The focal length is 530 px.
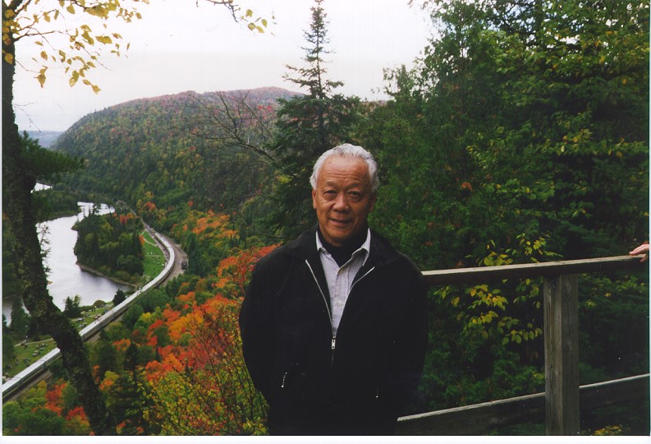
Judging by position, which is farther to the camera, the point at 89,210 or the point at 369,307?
the point at 89,210

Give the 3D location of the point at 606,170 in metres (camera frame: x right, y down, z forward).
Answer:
(1.68, -0.31, 3.16)

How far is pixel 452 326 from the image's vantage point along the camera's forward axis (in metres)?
3.19

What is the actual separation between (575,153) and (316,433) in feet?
7.36

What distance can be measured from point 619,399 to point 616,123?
1590mm

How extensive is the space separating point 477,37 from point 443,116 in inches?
20.7

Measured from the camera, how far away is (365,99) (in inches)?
121

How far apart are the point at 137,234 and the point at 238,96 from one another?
3.33 ft

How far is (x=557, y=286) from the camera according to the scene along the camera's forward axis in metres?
2.44

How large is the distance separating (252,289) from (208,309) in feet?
3.65

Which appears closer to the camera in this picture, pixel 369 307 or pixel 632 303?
pixel 369 307

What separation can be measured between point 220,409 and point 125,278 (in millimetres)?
913

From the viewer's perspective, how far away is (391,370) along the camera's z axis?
2.02 meters

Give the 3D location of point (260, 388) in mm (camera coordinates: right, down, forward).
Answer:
(-247, 634, 2014)

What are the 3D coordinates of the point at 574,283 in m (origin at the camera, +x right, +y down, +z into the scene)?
(1.15, 0.28, 2.44)

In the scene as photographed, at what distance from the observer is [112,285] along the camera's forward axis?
116 inches

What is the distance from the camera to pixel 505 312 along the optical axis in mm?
3232

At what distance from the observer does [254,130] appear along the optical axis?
316 centimetres

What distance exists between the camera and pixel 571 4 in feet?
10.5

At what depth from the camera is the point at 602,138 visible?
3.18 m
